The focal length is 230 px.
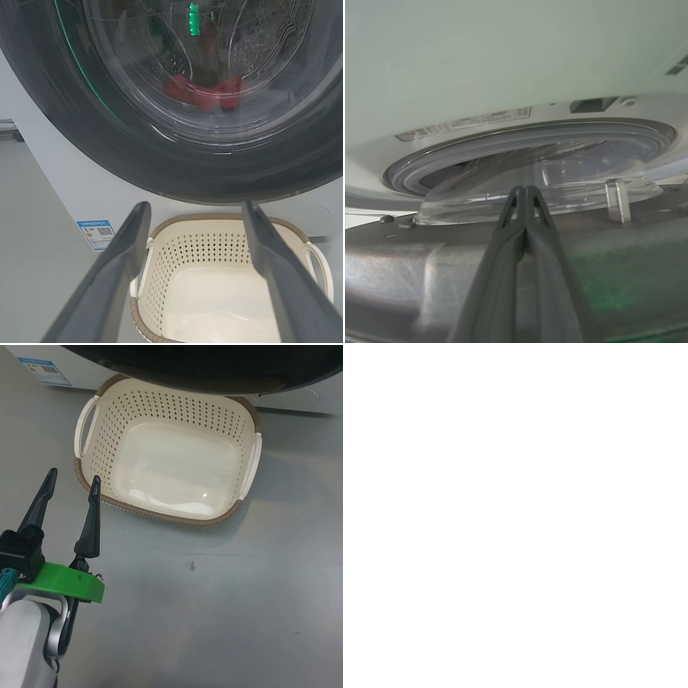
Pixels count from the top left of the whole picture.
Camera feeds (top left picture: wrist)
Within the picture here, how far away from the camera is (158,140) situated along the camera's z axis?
0.318 meters

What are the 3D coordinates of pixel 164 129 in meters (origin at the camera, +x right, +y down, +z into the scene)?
(-0.010, -0.059, 0.332)

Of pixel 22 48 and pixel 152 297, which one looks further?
pixel 152 297

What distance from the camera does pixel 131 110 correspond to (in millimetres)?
308

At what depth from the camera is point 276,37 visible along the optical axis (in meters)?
0.293

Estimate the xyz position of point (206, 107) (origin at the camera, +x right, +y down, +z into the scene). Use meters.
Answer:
(0.056, -0.101, 0.367)

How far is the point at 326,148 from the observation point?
285 millimetres

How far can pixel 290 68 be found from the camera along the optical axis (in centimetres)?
29.5

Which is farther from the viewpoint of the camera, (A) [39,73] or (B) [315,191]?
(B) [315,191]

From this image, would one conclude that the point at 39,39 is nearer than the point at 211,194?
Yes

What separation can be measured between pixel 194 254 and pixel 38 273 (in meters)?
0.334

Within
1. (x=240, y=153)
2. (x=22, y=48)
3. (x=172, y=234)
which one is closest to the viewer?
(x=22, y=48)

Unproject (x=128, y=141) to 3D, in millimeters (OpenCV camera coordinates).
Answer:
(-56, -37, 308)

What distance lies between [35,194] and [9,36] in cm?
58.4

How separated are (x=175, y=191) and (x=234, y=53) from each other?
0.215m

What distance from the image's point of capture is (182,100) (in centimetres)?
37.4

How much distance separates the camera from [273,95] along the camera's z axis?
31.2 cm

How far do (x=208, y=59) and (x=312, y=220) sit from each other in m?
0.355

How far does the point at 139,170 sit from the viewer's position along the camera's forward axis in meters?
0.330

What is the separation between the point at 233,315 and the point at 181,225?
179 mm

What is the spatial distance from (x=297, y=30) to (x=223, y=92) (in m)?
0.125

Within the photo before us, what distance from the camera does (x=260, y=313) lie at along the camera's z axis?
1.311 feet

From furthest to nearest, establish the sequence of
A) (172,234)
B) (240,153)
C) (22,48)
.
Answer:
(172,234) > (240,153) > (22,48)
